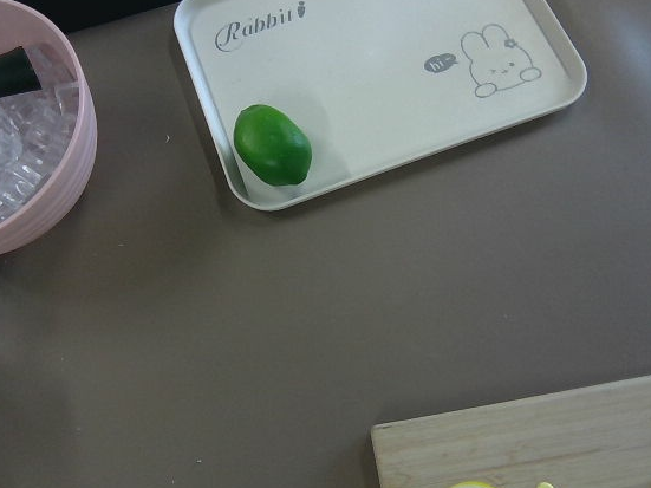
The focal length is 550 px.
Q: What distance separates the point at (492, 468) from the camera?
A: The point at (492, 468) appears at a camera distance of 36.1 cm.
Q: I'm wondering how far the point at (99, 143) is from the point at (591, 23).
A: In the real scene, the point at (591, 23) and the point at (99, 143) are separated by 43.2 cm, point to point.
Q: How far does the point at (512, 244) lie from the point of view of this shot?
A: The distance between the camera and the point at (512, 244) comes out to 42.1 cm.
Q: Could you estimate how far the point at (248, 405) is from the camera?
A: From the lens, the point at (248, 405) is about 38.6 cm away.
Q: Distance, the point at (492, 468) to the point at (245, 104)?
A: The point at (492, 468) and the point at (245, 104) are 33.0 cm apart.
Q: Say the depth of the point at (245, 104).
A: From where the picture was taken, the point at (245, 104) is about 45.6 cm away.
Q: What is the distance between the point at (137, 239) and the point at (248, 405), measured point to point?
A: The actual distance between the point at (137, 239) and the point at (248, 405) is close to 15.4 cm.
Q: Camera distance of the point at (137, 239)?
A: The point at (137, 239) has a depth from the camera of 42.3 cm.
